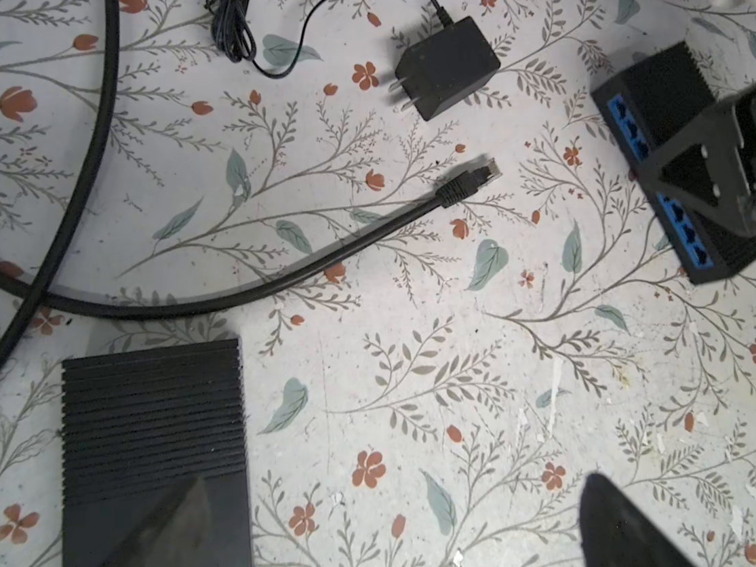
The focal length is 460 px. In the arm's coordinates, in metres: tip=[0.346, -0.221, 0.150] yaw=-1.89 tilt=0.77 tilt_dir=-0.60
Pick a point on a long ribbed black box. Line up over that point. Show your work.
Long ribbed black box: pixel (150, 405)
Where the gripper would land: (312, 431)
Error right in the image ≈ -0.068 m
Error up in the image ≈ 0.013 m
Image right, in the arm's axes = (cos(yaw), sin(yaw)) = (cos(-1.89), sin(-1.89)) = (-0.314, -0.949)
Image up, in the arm's axes = (-sin(yaw), cos(yaw)) = (0.949, -0.314)
Move = error right × image right + error up × image up = -0.068 × (-0.314, -0.949) + 0.013 × (0.949, -0.314) = (0.034, 0.060) m
Goal = tip + move = (0.346, -0.221) + (0.034, 0.060) = (0.380, -0.161) m
Length of the move = √(0.034² + 0.060²) = 0.069 m
Lined up already (within 0.02 m)? 0.069 ≥ 0.02, so no
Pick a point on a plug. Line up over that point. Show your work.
Plug: pixel (449, 64)
Where the gripper would land: (312, 431)
Error right in the image ≈ 0.064 m
Error up in the image ≈ 0.181 m
Image right, in the arm's axes = (cos(yaw), sin(yaw)) = (cos(-1.89), sin(-1.89)) = (-0.314, -0.949)
Image up, in the arm's axes = (-sin(yaw), cos(yaw)) = (0.949, -0.314)
Move = error right × image right + error up × image up = 0.064 × (-0.314, -0.949) + 0.181 × (0.949, -0.314) = (0.152, -0.118) m
Goal = tip + move = (0.346, -0.221) + (0.152, -0.118) = (0.498, -0.339) m
Length of the move = √(0.152² + (-0.118)²) = 0.192 m
Lined up already (within 0.02 m)? 0.192 ≥ 0.02, so no
